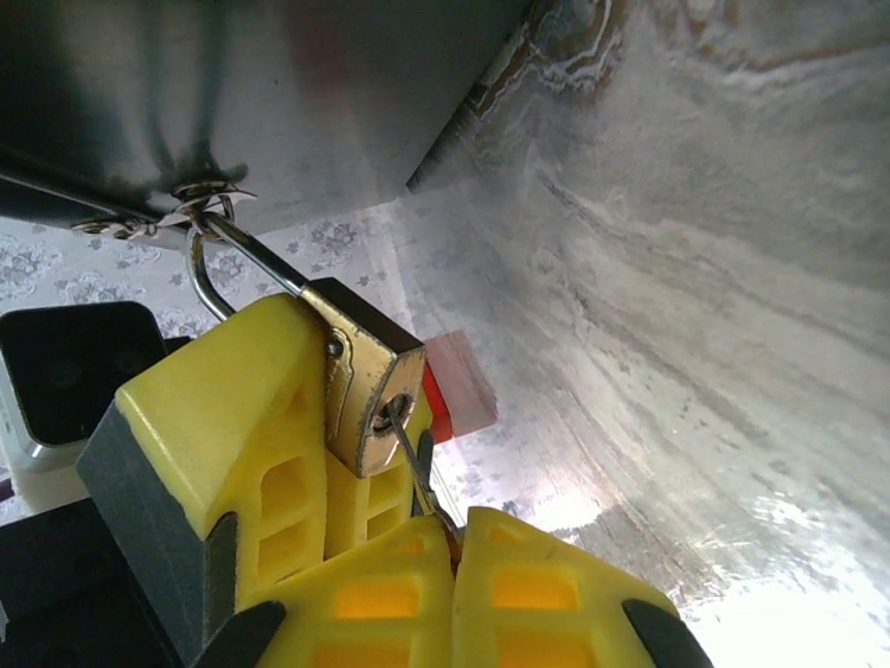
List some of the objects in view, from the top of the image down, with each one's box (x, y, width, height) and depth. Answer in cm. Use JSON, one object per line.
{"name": "metal hasp latch", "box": [175, 184, 251, 293], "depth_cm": 9.3}
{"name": "black and white device", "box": [0, 302, 165, 168], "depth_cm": 15.2}

